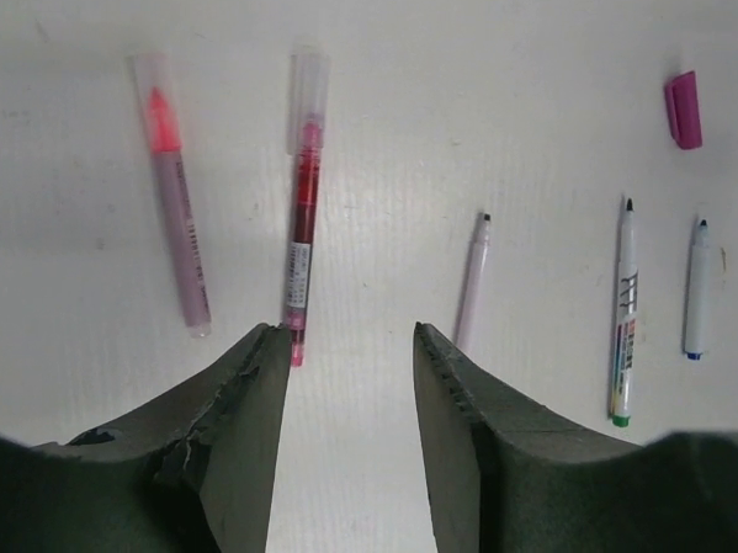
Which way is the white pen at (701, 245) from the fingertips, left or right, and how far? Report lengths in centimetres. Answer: right: 21.2
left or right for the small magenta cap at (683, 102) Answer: right
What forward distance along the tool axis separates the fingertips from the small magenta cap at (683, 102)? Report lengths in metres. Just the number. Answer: 0.174
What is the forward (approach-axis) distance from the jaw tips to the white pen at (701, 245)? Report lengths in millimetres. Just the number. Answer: 134
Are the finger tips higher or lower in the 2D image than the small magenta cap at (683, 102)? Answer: lower
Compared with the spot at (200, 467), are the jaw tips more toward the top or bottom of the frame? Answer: top
